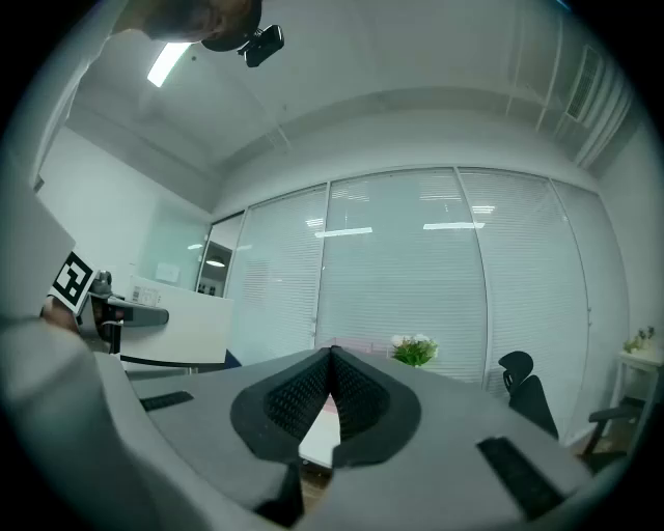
**Distance of the spot at x=336, y=276 from the lens, in millimetres? Digits only.**
1088

**Looking at this photo, what's the depth of the spot at x=240, y=141, in millimetres? Digits only.**
1857

**Looking at this photo, would you say the spot at x=325, y=156 is nearer to the camera than the spot at x=342, y=250?**
nope

